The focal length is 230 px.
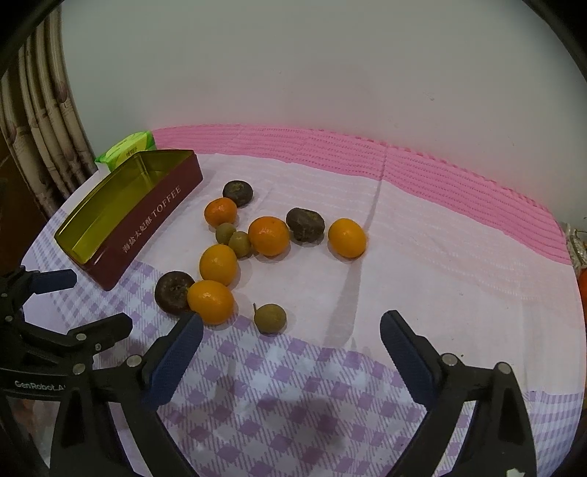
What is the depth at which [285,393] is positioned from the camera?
14.7 cm

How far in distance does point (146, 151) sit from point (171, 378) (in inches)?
16.68

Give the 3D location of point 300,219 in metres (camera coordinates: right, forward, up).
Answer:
(0.008, 0.222, 0.029)

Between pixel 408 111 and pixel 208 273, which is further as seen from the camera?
pixel 408 111

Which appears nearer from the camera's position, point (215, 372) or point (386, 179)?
point (215, 372)

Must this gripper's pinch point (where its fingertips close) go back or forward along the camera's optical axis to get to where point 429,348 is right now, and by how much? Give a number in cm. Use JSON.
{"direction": "back", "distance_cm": 6.1}

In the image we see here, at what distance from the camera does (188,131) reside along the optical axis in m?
0.485

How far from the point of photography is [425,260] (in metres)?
0.218

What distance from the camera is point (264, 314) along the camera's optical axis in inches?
6.77

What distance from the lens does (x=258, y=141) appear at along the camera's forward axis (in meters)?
0.404

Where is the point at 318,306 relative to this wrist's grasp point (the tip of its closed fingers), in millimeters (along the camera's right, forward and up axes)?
(22, 65, -15)

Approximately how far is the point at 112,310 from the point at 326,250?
249mm

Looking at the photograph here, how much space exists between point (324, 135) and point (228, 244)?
304 mm

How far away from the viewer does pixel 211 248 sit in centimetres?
20.0

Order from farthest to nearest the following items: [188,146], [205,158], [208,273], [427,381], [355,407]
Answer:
[188,146] → [205,158] → [208,273] → [355,407] → [427,381]

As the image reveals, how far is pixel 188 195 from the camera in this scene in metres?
0.310

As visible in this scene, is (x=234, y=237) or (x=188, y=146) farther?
(x=188, y=146)

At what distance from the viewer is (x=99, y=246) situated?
0.597 ft

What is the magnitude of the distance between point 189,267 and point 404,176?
33.3 centimetres

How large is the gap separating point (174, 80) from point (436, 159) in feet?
2.154

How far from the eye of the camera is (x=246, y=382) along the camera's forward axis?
0.154 metres

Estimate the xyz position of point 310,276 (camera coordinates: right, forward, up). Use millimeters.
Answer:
(18, 215, -26)

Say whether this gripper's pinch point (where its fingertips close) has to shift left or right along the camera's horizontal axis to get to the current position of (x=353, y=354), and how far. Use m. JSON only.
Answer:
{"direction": "right", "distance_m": 0.044}

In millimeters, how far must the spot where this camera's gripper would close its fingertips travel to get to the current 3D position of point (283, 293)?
76

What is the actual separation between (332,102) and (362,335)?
409 millimetres

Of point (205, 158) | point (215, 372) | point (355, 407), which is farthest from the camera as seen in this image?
point (205, 158)

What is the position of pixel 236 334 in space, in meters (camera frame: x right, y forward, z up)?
(-0.048, 0.180, -0.073)
